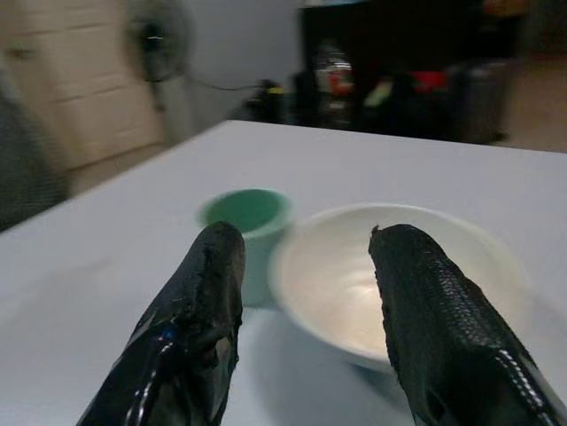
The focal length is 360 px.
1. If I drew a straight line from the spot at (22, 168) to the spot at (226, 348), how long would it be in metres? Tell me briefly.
Looks like 0.971m.
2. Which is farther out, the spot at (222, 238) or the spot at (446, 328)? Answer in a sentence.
The more distant is the spot at (222, 238).
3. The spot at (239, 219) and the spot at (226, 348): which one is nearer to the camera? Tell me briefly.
Looks like the spot at (226, 348).
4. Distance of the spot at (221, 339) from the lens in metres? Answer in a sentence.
It's about 0.066m away.
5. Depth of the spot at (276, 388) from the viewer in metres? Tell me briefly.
Around 0.254m.
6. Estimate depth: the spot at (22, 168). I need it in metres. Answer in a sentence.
It's roughly 0.828m from the lens.
